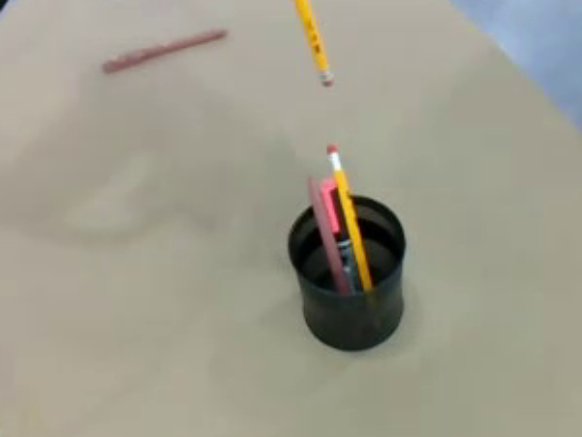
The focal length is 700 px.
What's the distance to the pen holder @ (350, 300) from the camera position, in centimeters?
About 48.6 cm.
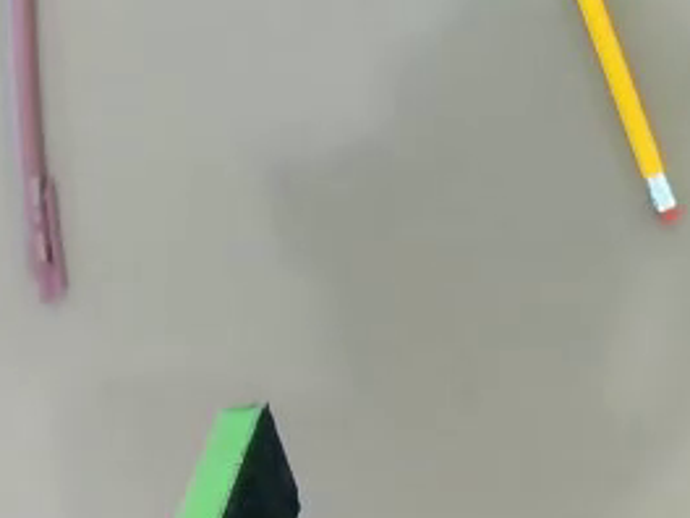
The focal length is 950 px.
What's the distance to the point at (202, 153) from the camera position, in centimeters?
About 33.6 cm.
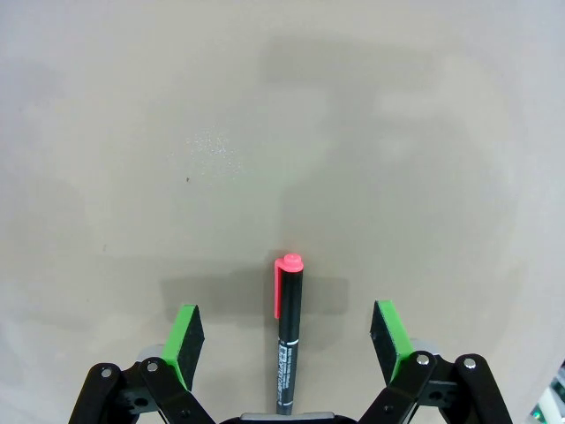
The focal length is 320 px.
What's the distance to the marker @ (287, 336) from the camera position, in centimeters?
About 15.9 cm.
